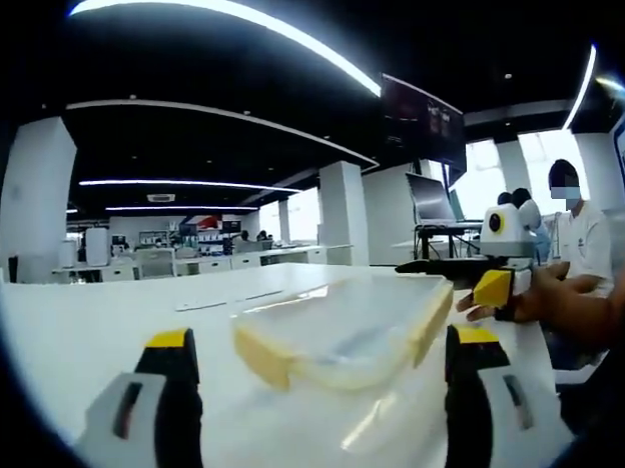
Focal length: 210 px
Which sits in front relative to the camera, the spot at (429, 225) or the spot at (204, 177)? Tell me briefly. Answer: The closer one is the spot at (429, 225).
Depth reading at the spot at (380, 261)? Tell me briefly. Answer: I'd estimate 15.9 ft.
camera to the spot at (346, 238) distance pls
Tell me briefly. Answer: Its depth is about 14.1 ft.
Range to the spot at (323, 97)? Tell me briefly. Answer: 8.2 ft from the camera.
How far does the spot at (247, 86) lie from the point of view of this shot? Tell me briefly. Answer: Roughly 6.7 ft.
